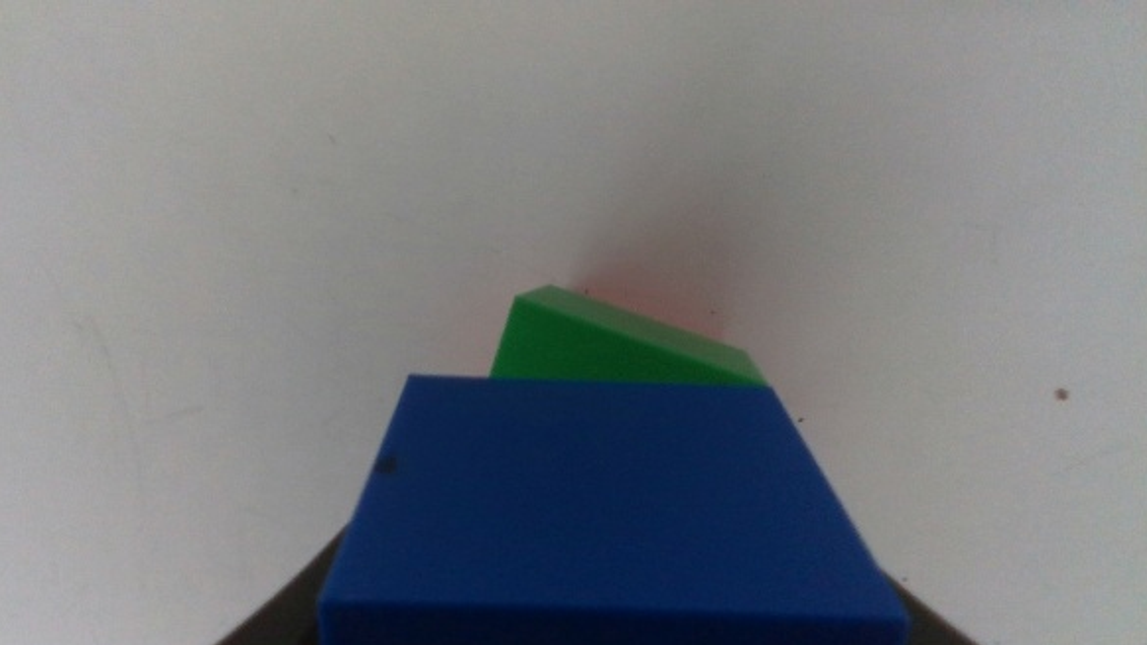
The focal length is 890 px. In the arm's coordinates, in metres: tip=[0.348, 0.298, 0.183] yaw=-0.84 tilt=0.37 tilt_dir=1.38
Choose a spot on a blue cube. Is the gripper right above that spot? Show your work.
Blue cube: at (606, 559)
Going straight down, the gripper lands at: (584, 590)
Gap right in the picture ~ 0.006 m
Gap up in the picture ~ 0.012 m
Picture right, in the arm's axes = (cos(yaw), sin(yaw)) = (cos(-0.84), sin(-0.84)) = (0.667, -0.745)
Picture up, in the arm's axes = (-sin(yaw), cos(yaw)) = (0.745, 0.667)
Move = gap right * picture right + gap up * picture up = 0.006 * (0.667, -0.745) + 0.012 * (0.745, 0.667) = (0.013, 0.004) m
New position = tip + move = (0.348, 0.298) + (0.013, 0.004) = (0.361, 0.302) m
Distance to move = sqrt(0.013**2 + 0.004**2) = 0.014 m
Lined up (within 0.02 m)? 0.014 < 0.02, so yes
